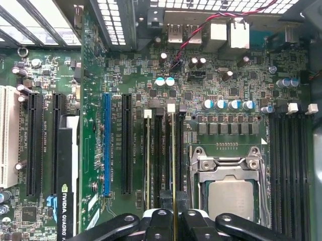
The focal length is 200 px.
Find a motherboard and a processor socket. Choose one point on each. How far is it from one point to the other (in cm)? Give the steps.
Motherboard: at (126, 75), depth ≈ 18.9 cm
Processor socket: at (231, 192), depth ≈ 18.4 cm
Offset across the image ≈ 14.8 cm
Depth offset = 18.9 - 18.4 = 0.5 cm
Distance = sqrt(offset across the image^2 + depth offset^2) = sqrt(14.8^2 + 0.5^2) = 14.8 cm
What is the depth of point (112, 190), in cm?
18.3
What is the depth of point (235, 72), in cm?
19.8
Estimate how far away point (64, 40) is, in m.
0.171
